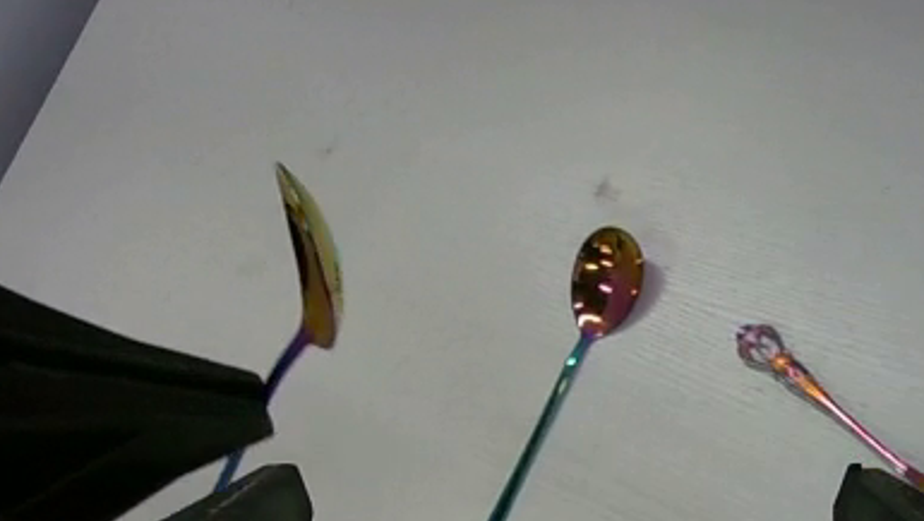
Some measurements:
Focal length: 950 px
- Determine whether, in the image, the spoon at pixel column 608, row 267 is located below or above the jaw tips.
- Above.
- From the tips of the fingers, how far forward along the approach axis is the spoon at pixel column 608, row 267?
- 24.9 cm.
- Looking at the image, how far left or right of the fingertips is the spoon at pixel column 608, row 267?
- 1.9 cm right.
